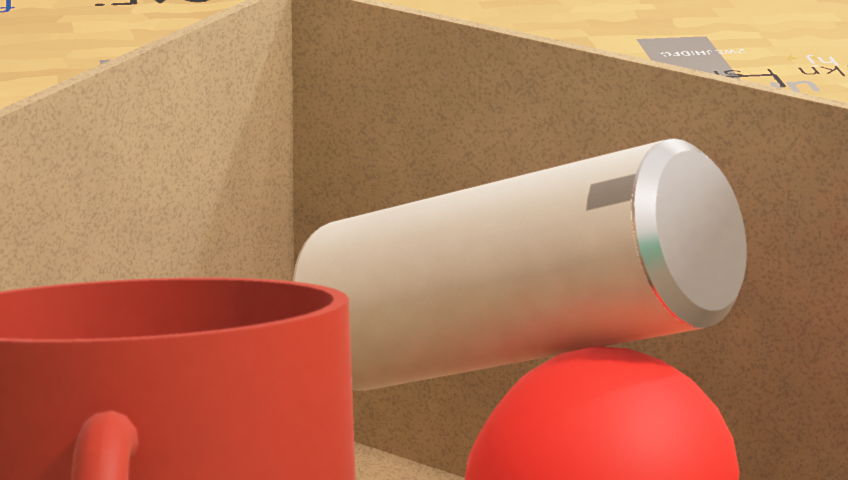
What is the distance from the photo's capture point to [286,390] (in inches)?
17.84

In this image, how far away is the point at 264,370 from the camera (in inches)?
17.66

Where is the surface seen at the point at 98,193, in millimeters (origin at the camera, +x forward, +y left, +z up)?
(724, 101, 14)

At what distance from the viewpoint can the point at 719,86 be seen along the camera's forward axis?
0.712 metres

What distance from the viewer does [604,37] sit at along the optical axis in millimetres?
1257

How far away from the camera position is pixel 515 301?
0.655 meters

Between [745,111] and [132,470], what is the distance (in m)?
0.321

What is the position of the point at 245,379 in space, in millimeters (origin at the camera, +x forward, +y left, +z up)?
(446, 34, -27)

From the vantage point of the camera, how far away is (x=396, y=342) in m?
0.686

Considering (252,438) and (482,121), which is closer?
(252,438)

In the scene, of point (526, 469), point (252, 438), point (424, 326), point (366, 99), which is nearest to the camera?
point (252, 438)

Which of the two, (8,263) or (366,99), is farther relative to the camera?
(366,99)

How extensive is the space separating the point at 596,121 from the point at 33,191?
0.178 metres

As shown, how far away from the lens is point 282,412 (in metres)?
0.453

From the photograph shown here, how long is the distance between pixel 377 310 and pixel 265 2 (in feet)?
0.464

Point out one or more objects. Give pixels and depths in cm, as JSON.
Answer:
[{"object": "can", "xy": [535, 265], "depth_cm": 64.8}]

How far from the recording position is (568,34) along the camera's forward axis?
126.1 cm

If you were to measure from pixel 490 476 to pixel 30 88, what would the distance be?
59.6cm
